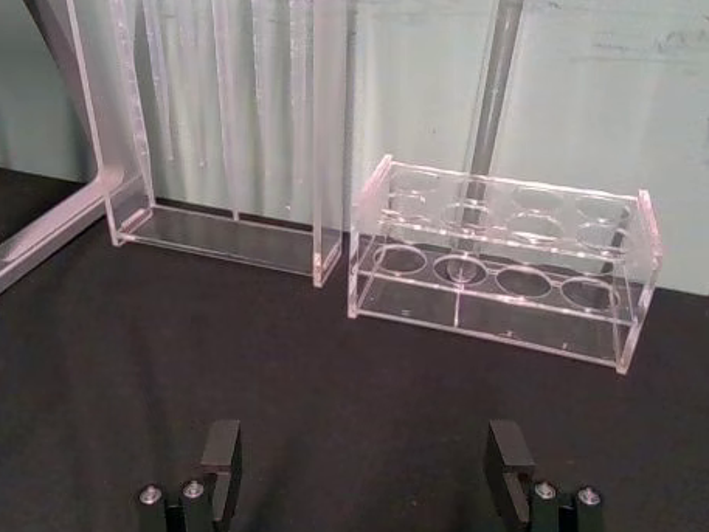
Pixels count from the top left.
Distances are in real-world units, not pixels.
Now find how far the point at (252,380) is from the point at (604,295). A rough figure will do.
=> 209 millimetres
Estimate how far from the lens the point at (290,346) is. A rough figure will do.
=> 336 millimetres
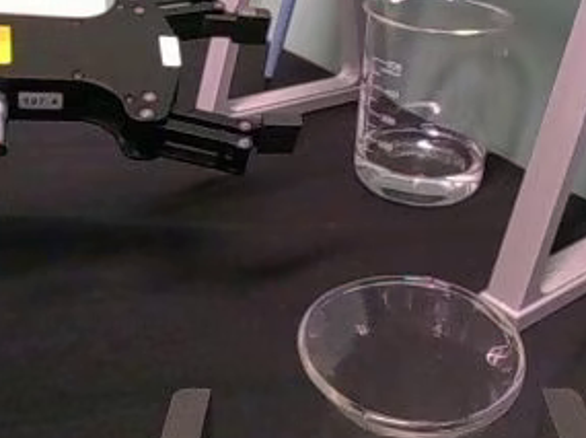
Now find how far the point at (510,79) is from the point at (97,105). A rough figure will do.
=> 327 millimetres
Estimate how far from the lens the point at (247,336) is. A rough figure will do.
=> 391 millimetres
